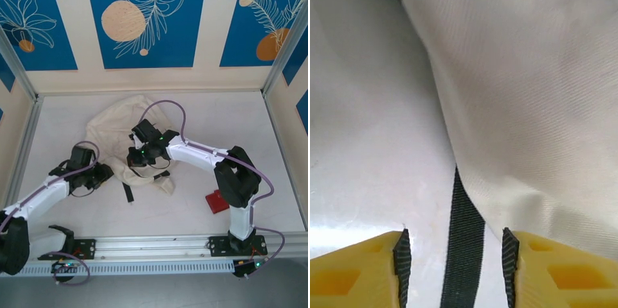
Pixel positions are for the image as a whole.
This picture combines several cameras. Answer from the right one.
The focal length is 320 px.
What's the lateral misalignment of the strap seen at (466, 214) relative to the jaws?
0.6cm to the right
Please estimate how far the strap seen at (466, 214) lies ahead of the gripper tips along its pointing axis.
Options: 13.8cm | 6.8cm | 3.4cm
6.8cm
